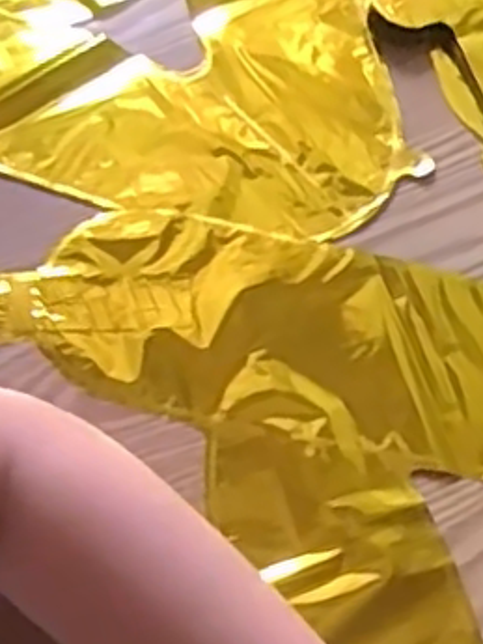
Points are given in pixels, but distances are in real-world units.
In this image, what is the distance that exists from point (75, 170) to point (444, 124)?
20.3cm

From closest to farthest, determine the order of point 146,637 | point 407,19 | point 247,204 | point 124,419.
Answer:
point 146,637 < point 124,419 < point 247,204 < point 407,19

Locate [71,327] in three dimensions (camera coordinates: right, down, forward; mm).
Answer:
(-81, 2, 516)

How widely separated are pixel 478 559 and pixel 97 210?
242 mm

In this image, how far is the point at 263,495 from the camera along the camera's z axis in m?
0.48

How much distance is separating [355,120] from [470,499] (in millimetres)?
212

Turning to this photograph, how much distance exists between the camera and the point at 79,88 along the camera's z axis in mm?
582

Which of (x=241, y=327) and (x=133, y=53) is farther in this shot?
(x=133, y=53)

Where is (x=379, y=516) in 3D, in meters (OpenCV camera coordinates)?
(0.059, 0.083, 0.481)

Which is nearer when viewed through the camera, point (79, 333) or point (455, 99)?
point (79, 333)

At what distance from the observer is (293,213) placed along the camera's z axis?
0.55m

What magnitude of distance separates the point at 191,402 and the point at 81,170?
139 millimetres

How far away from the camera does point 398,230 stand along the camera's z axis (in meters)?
0.55

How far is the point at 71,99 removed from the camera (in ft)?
1.91

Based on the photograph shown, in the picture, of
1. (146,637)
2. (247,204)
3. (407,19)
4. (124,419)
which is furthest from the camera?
(407,19)

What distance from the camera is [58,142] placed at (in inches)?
22.22

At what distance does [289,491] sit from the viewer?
1.591 ft

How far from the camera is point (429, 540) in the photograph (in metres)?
0.48

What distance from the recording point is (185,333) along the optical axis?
52.0 centimetres

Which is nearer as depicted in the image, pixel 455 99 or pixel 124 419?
pixel 124 419

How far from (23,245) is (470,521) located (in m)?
0.24

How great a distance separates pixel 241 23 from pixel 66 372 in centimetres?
24.0

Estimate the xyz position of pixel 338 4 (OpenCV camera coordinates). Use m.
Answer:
(0.059, -0.190, 0.633)
